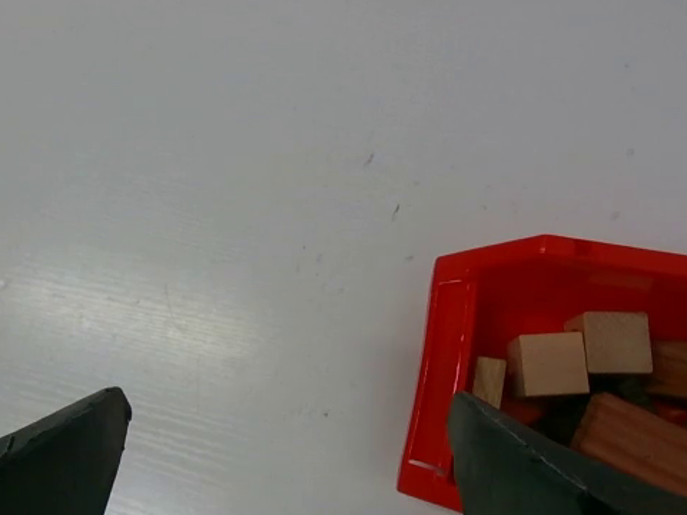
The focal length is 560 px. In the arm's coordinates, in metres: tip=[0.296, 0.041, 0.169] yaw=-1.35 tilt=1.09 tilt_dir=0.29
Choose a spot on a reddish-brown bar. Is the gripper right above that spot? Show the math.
Reddish-brown bar: pixel (659, 444)
Spot straight below the gripper: (333, 428)
Gap right in the picture ≈ 0.146 m
Gap up in the picture ≈ -0.009 m
Picture right, in the arm's axes = (cos(yaw), sin(yaw)) = (cos(-1.35), sin(-1.35)) = (0.219, -0.976)
Picture up, in the arm's axes = (-sin(yaw), cos(yaw)) = (0.976, 0.219)
Move = gap right × picture right + gap up × picture up = 0.146 × (0.219, -0.976) + (-0.009) × (0.976, 0.219) = (0.023, -0.144) m
New position = tip + move = (0.296, 0.041) + (0.023, -0.144) = (0.319, -0.103) m
Distance to move = √(0.023² + (-0.144)²) = 0.146 m
Lined up (within 0.02 m)? 0.146 ≥ 0.02, so no
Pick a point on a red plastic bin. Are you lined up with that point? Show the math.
Red plastic bin: pixel (435, 368)
Spot straight below the gripper: (333, 428)
Gap right in the picture ≈ 0.052 m
Gap up in the picture ≈ 0.027 m
Picture right, in the arm's axes = (cos(yaw), sin(yaw)) = (cos(-1.35), sin(-1.35)) = (0.219, -0.976)
Picture up, in the arm's axes = (-sin(yaw), cos(yaw)) = (0.976, 0.219)
Move = gap right × picture right + gap up × picture up = 0.052 × (0.219, -0.976) + 0.027 × (0.976, 0.219) = (0.038, -0.045) m
New position = tip + move = (0.296, 0.041) + (0.038, -0.045) = (0.334, -0.004) m
Distance to move = √(0.038² + (-0.045)²) = 0.059 m
Lined up (within 0.02 m)? 0.059 ≥ 0.02, so no
